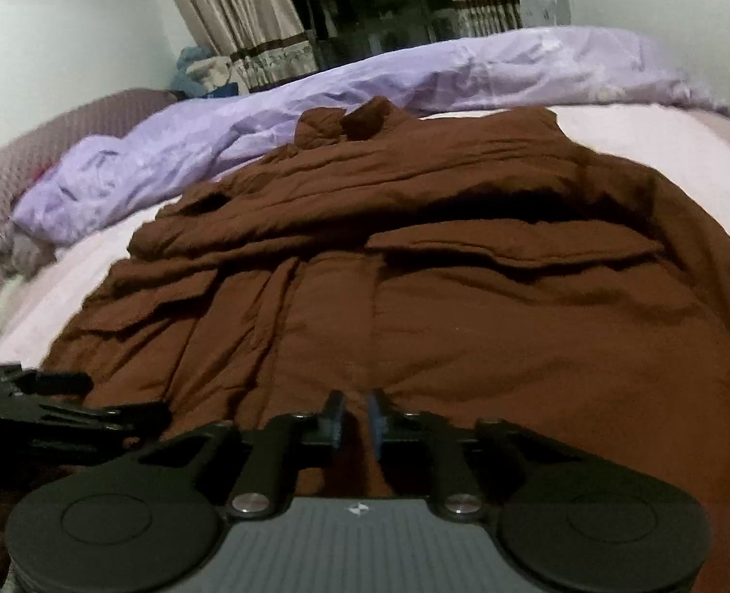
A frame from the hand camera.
pixel (636, 303) camera range = 5.2in.
pixel (288, 79) camera range = 82.3in.
pixel (141, 39) camera range = 69.2in.
